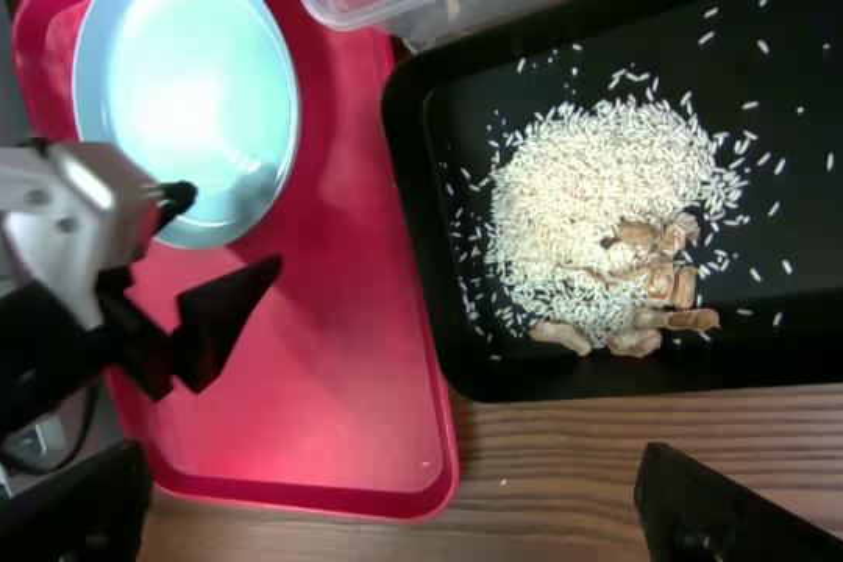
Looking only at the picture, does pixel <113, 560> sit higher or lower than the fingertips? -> In the picture, pixel <113, 560> appears lower than the fingertips.
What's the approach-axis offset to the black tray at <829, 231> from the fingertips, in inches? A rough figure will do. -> It's 6 inches.
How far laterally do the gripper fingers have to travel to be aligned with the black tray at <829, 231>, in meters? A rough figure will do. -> Something like 0.20 meters to the right.
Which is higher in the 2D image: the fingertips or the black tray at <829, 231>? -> The black tray at <829, 231> is higher in the 2D image.
